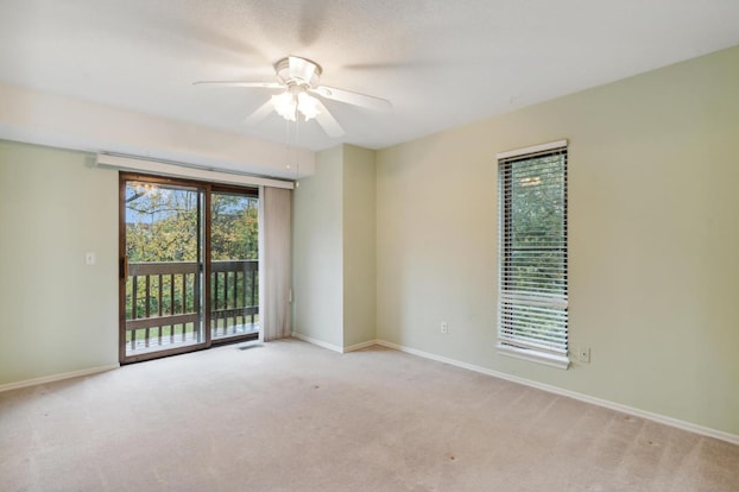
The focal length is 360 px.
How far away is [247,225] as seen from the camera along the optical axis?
4.71 metres

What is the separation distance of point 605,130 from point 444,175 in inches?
57.1

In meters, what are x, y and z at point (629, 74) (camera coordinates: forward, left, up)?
(2.58, -1.84, 1.22)

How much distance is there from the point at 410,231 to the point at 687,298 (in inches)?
96.0

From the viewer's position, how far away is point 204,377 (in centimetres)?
339

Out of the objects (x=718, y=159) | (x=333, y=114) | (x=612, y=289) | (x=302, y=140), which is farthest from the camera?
(x=302, y=140)

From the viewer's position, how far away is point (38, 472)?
1.95 metres

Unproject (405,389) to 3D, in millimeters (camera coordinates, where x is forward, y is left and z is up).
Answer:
(3124, -308, -1225)

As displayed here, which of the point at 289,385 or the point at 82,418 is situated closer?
the point at 82,418

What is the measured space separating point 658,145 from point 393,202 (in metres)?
2.50

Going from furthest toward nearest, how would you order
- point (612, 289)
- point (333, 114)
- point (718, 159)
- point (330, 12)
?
1. point (333, 114)
2. point (612, 289)
3. point (718, 159)
4. point (330, 12)

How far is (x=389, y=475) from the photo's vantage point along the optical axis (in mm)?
1957

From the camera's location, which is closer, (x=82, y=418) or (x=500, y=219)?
(x=82, y=418)

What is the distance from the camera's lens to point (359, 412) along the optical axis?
2.68 m

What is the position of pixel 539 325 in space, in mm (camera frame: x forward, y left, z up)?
(3132, -1459, -677)

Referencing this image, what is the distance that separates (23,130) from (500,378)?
14.6 ft

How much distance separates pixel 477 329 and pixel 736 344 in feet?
5.85

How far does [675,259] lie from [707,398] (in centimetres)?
90

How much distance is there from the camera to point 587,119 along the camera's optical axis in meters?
2.83

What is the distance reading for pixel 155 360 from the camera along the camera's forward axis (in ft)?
12.7

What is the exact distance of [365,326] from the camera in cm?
443

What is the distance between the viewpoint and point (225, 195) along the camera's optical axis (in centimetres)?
450

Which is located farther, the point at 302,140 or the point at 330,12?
the point at 302,140
